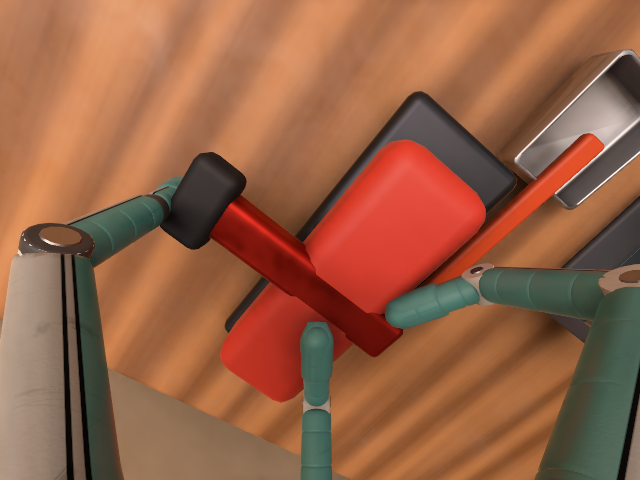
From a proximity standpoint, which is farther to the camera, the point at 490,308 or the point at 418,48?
the point at 490,308

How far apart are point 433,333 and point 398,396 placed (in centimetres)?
7.3

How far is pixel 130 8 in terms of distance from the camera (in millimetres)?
159

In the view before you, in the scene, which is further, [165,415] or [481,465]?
[165,415]

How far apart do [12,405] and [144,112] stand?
18.0 centimetres

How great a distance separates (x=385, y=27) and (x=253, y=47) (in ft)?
0.250

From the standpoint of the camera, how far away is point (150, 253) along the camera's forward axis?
211mm

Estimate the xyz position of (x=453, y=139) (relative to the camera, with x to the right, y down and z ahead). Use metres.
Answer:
(0.071, -0.054, 0.154)

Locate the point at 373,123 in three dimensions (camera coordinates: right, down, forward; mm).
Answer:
(34, -73, 181)

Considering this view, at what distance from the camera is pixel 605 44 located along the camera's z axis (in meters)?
0.168

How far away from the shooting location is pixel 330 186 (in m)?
0.195

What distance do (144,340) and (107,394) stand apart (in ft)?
0.722

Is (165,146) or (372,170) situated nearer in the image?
(372,170)

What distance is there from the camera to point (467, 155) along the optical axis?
15.6 centimetres

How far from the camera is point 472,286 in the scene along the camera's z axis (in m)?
0.118

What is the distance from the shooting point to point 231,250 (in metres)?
0.136

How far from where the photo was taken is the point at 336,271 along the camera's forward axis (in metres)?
0.133

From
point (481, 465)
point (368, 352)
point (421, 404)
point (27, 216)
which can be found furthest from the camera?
point (481, 465)

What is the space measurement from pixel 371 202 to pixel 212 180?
6.7cm

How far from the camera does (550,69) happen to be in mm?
172

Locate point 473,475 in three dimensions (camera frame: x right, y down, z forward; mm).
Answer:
(160, 246, 302)

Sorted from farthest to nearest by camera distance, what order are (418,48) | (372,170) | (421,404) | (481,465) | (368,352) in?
(481,465), (421,404), (418,48), (368,352), (372,170)

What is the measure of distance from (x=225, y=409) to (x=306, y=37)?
11.82 inches
